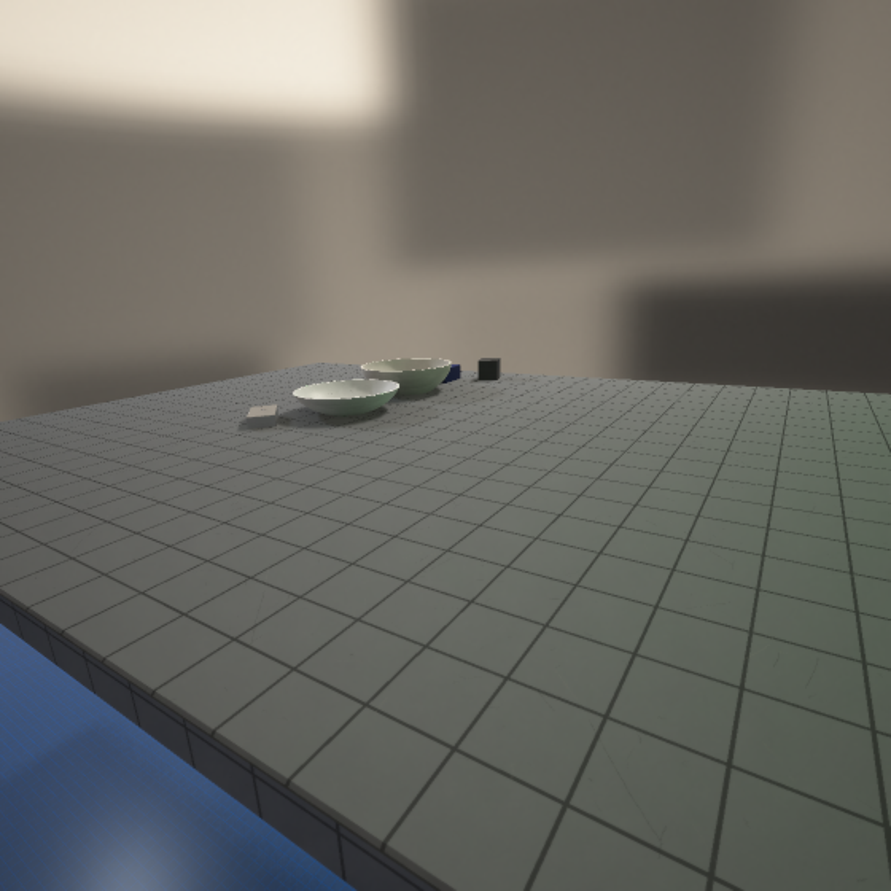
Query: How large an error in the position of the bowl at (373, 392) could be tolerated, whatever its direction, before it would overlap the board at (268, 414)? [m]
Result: 0.028
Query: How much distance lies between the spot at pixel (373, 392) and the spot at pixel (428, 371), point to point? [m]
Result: 0.092
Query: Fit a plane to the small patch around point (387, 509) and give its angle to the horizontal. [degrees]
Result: 0
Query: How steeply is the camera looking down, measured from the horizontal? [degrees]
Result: 17
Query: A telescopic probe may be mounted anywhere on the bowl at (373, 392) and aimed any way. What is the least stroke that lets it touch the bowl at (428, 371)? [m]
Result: 0.010
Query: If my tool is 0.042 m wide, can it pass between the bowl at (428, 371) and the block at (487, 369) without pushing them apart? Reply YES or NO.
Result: YES
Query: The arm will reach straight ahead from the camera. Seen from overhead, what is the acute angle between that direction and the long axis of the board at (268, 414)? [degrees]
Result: 13
